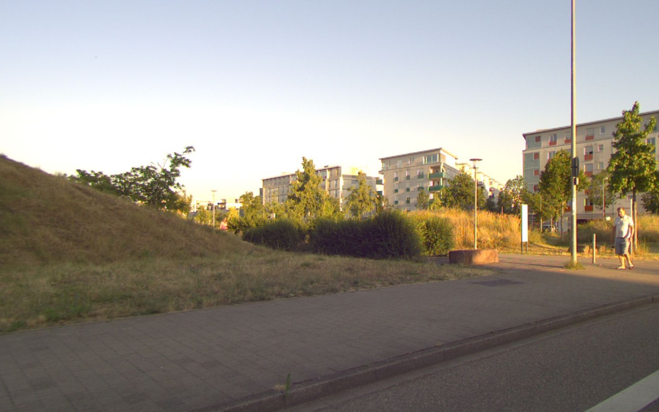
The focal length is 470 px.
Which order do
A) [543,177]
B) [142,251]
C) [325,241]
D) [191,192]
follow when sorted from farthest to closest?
[191,192] → [543,177] → [325,241] → [142,251]

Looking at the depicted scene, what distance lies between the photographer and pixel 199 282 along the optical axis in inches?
351

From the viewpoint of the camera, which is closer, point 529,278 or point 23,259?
point 529,278

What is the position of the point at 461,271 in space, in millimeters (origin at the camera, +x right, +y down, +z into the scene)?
(3208, 1533, 11433)

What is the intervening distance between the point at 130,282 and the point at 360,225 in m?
9.63

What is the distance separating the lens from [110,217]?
1596 cm

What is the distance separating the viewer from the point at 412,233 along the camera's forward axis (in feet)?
52.9

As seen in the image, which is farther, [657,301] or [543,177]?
[543,177]

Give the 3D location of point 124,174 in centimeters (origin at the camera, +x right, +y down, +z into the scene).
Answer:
(-1035, -153, 2398)

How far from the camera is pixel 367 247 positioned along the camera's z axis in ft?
55.0

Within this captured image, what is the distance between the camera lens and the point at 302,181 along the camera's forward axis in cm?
3879

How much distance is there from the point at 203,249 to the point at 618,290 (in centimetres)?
1194

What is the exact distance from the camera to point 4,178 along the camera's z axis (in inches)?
611

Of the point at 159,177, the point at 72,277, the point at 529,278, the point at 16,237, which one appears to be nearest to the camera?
the point at 72,277

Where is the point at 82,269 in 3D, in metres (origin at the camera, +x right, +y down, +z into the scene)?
(-5.59, 1.38, 10.71)

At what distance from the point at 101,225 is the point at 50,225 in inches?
59.6

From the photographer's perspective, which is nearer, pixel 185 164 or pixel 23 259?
pixel 23 259

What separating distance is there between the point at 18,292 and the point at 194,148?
13416mm

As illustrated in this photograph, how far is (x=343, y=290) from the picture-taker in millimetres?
8543

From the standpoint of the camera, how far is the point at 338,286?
8.82 metres

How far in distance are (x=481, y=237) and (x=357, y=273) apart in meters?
16.4

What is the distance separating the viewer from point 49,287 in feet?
25.9

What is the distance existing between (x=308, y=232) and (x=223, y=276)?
1148 cm
